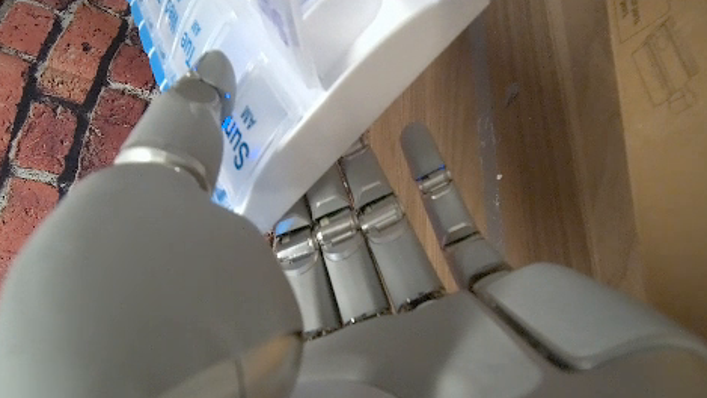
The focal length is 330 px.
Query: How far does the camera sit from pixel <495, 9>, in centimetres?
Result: Maybe 36.3 cm.
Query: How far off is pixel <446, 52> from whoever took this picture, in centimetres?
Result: Estimated at 43.0 cm.
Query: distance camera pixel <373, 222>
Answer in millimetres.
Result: About 118 mm from the camera.
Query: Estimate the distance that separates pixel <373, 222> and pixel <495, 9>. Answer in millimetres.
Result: Just about 329 mm.
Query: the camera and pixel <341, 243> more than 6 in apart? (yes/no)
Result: No.
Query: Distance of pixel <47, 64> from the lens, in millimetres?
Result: About 434 mm.
